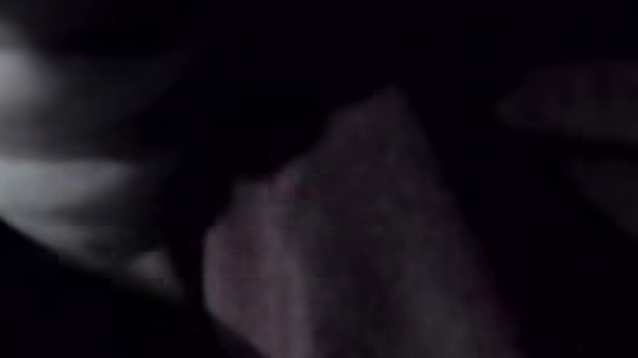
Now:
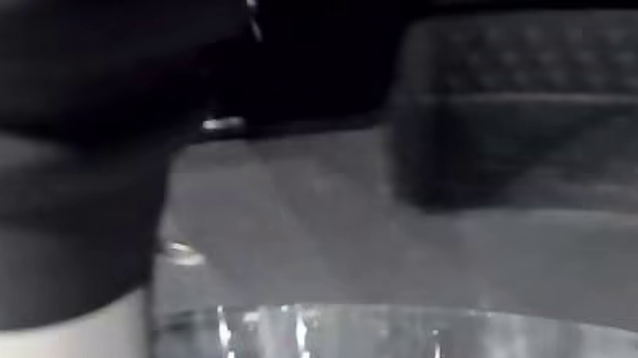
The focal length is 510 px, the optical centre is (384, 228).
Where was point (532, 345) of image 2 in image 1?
out of view
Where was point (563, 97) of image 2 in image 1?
moved
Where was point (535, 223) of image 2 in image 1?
out of view
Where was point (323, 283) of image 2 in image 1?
out of view
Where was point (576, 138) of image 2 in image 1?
moved
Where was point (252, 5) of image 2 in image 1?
moved
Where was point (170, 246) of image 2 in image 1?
out of view
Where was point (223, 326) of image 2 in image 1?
out of view
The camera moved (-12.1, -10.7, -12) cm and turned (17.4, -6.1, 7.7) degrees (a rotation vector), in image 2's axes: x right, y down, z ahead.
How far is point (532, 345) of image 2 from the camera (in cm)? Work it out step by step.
In image 1: out of view, so can't triangulate
Estimated depth ~ 15.5 cm
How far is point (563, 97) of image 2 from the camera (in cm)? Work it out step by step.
In image 1: it moved, so can't triangulate
Estimated depth ~ 6.3 cm
